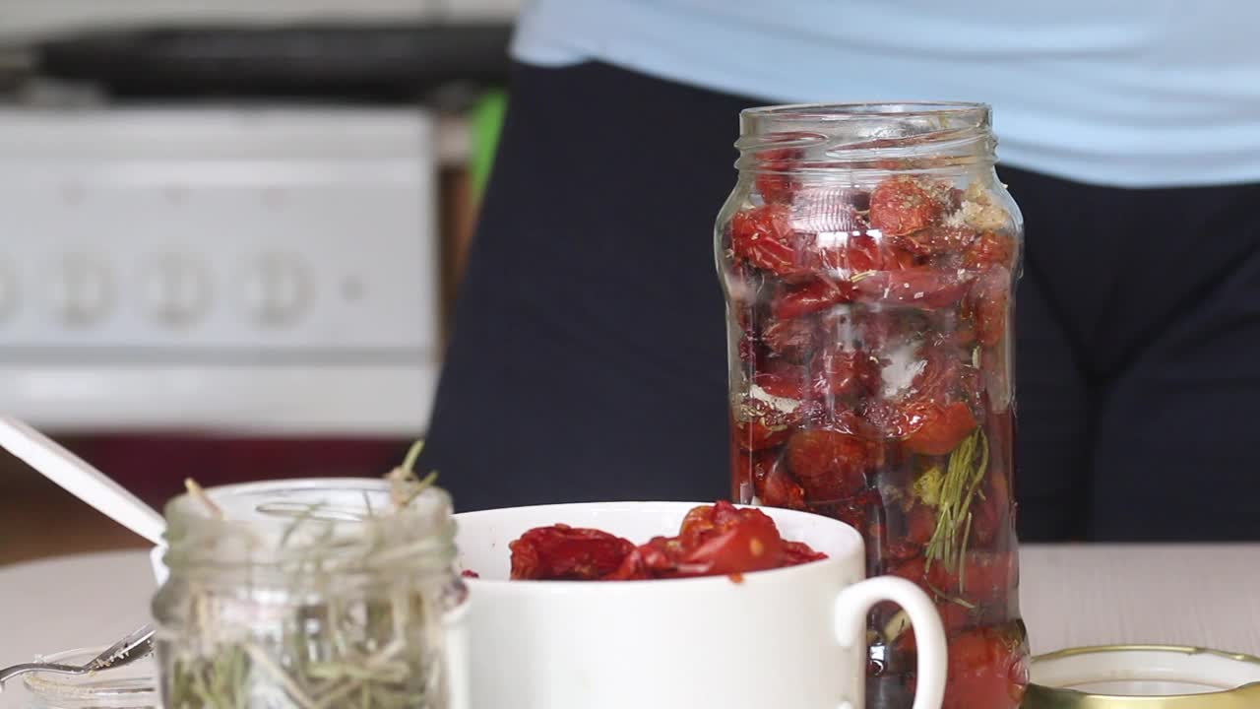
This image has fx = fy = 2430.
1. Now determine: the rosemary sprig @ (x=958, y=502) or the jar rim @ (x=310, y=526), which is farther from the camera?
the rosemary sprig
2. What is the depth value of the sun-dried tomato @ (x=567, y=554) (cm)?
roughly 62.2 cm
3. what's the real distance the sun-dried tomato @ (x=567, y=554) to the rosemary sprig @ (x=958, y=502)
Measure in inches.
roughly 4.4 in
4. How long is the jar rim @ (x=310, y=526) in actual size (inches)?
roughly 2.5 in
